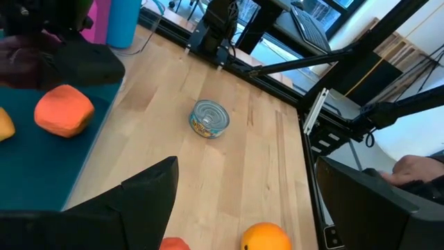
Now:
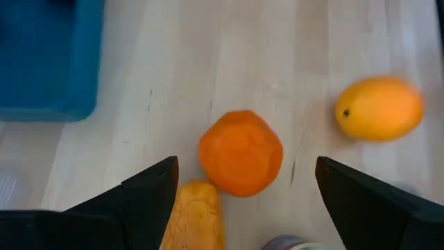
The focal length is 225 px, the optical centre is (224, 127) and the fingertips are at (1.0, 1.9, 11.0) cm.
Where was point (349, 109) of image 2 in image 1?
[247, 245]
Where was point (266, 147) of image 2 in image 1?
out of view
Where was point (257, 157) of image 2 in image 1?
out of view
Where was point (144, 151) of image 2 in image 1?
out of view
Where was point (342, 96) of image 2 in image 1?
[244, 234]
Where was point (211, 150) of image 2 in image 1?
out of view
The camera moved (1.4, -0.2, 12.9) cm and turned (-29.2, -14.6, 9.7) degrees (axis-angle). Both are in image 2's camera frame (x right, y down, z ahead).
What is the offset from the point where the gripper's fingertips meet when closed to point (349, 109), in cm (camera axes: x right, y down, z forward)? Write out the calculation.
In image 1: (247, 245)
Lens distortion: small
Corrected for the turn = (247, 245) rotated by (29.2, 14.6, -9.7) degrees = (312, 114)
Disparity in x = 312 - 349 = -37 px
Pixels from centre = 312 - 224 = 88 px
Depth = (focal length * move right - pixels from centre * move ahead) / disparity = (225 * 1.4 - 88 * 12.9) / (-37) = (315 - 1135.2) / (-37) = -820.2 / (-37) = 22.2 cm
Right of the camera = (x - centre x) * depth / focal length = (349 - 224) * 22.2 / 225 = 12.3 cm
Down from the camera = (y - centre y) * depth / focal length = (109 - 127) * 22.2 / 225 = -1.8 cm
Offset = (right, down, depth) - fingertips = (12.3, -1.8, 22.2) - (1.0, 1.9, 11.0) = (11.3, -3.7, 11.2) cm
Between the fingers? no
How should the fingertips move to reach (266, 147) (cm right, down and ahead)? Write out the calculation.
In image 1: out of view, so can't triangulate
Depth by eye ≈ 18.5 cm
Right of the camera = (x - centre x) * depth / focal length = (266 - 224) * 18.5 / 225 = 3.5 cm
Down from the camera = (y - centre y) * depth / focal length = (147 - 127) * 18.5 / 225 = 1.6 cm
Offset = (right, down, depth) - fingertips = (3.5, 1.6, 18.5) - (1.0, 1.9, 11.0) = (2.5, -0.3, 7.5) cm
Between the fingers? no
